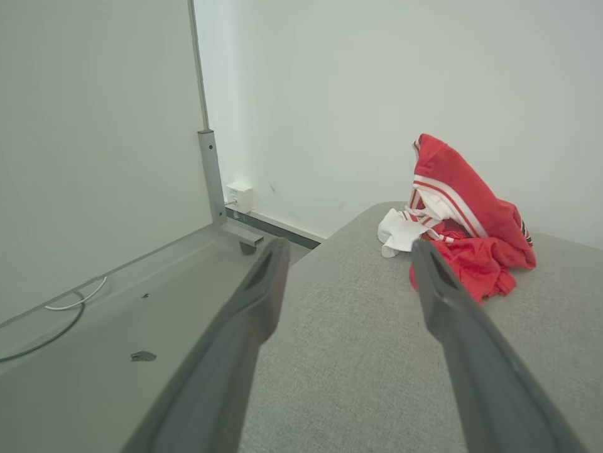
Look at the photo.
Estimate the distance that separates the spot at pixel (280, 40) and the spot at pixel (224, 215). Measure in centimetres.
~56.6 centimetres
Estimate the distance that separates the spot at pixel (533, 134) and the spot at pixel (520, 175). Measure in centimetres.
~8.5 centimetres
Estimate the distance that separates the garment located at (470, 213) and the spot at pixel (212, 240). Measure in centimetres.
~95.4 centimetres
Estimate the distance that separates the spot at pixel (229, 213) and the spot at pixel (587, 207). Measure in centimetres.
~107.4 centimetres
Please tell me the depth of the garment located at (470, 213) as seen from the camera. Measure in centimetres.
The camera is 33.4 centimetres from the garment located at (470, 213).
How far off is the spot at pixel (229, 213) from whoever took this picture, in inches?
Depth: 47.0 inches.
